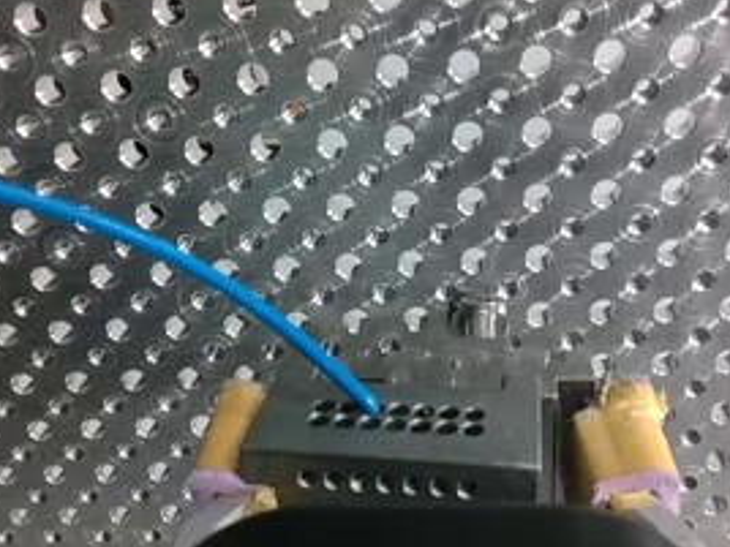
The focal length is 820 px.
nearer the camera? pixel x=633, y=69 or pixel x=189, y=417
Tell me briefly.
Should be pixel x=633, y=69.
The short post at pixel x=475, y=314 is how far from the camera? No need to be exact. Tell me briefly.
Approximately 245 mm.
Q: distance between the short post at pixel x=475, y=314 and pixel x=317, y=31? No need to be exact. Tell me briefly.
Somewhere around 93 mm.
How far is pixel x=379, y=200 from where the picture was taken? No need to be exact. Tell me briefly.
249 mm, roughly.
